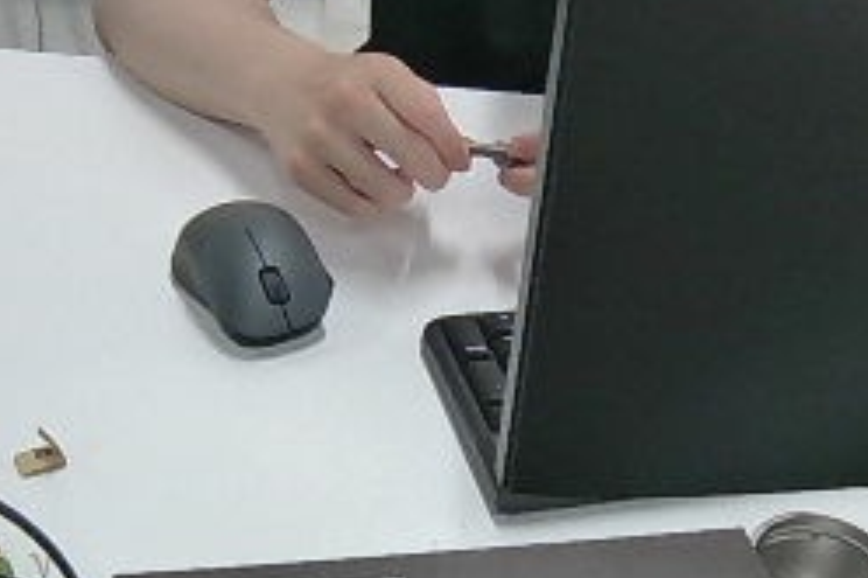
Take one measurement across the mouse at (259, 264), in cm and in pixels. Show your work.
Actual size ≈ 6.4 cm
Opposite edges: (210, 314), (299, 225)
Size in the image = √((299 − 210)² + (314 − 225)²) = 126 px
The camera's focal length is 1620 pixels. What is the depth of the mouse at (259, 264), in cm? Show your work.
Depth = focal length × actual size / size in the image = 1620 × 6.4 / 126 = 82.3 cm
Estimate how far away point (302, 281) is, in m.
0.788
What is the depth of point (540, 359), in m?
0.455
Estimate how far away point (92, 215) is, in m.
0.865
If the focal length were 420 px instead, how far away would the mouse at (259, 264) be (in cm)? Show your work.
Depth = focal length × actual size / size in the image = 420 × 6.4 / 126 = 21.3 cm
